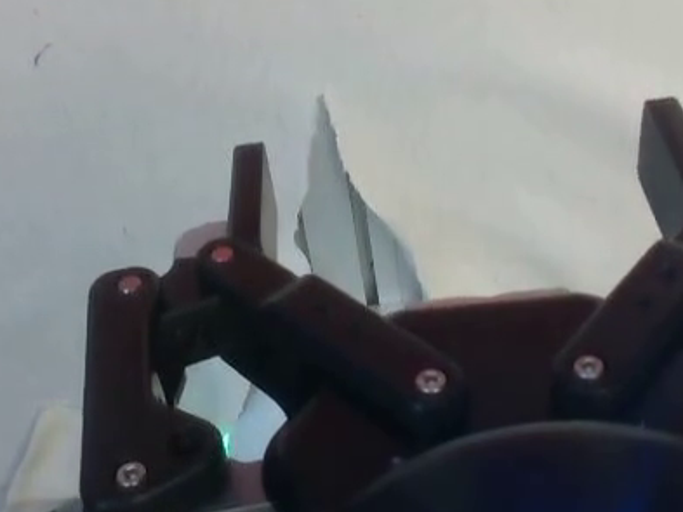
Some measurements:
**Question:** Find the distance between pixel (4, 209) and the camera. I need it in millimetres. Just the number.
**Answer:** 645

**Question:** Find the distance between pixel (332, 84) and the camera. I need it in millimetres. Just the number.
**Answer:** 600

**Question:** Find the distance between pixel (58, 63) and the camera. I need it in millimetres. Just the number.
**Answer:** 584

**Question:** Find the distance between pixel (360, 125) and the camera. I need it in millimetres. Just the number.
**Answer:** 617

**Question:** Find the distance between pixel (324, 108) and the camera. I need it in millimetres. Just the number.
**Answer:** 608

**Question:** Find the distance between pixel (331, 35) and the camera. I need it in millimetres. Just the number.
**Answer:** 582

